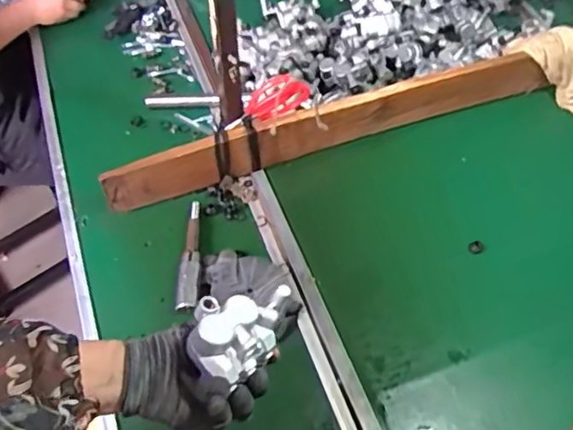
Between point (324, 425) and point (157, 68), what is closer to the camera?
point (324, 425)

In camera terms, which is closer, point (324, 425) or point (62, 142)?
point (324, 425)

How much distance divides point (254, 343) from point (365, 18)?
73.3 cm

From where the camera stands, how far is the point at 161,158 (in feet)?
2.636

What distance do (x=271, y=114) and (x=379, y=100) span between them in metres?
0.172

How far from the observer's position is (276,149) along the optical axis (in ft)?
2.883

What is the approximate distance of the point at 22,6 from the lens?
3.521 ft

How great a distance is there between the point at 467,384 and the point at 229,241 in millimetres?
369

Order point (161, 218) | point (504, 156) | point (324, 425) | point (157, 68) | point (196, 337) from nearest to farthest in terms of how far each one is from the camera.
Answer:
point (196, 337)
point (324, 425)
point (161, 218)
point (504, 156)
point (157, 68)

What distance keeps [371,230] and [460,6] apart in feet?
1.588

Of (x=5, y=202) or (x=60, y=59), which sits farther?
(x=5, y=202)

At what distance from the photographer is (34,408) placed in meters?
0.304

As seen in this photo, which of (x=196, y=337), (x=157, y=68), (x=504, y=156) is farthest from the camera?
(x=157, y=68)

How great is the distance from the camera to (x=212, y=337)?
473 mm

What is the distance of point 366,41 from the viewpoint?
1.032 meters

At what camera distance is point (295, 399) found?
723 mm

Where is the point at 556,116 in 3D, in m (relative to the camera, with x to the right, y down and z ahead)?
(0.451, -0.164, 0.975)

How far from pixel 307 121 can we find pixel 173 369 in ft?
1.548

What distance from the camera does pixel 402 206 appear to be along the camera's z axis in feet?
3.035

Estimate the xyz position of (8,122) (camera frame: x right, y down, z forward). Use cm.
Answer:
(-54.2, -17.9, 113.5)

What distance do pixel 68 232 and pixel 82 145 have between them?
0.174m

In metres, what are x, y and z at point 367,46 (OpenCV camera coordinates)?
(0.144, -0.298, 1.032)

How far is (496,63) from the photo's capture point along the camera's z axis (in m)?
0.907
